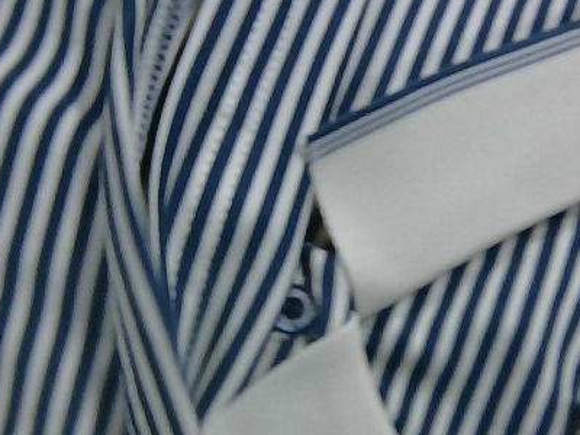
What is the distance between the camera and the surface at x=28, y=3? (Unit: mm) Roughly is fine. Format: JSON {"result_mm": 159}
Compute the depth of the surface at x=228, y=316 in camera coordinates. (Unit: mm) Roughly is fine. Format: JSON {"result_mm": 149}
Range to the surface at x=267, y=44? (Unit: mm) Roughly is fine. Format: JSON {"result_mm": 159}
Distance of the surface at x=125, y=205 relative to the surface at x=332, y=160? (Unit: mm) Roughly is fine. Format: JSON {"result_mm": 47}
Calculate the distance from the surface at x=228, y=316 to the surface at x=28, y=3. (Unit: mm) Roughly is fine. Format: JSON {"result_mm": 84}
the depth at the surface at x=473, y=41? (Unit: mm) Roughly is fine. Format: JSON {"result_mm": 164}
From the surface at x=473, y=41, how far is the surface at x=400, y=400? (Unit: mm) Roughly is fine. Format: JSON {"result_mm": 89}
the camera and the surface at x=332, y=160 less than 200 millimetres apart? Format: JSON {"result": true}
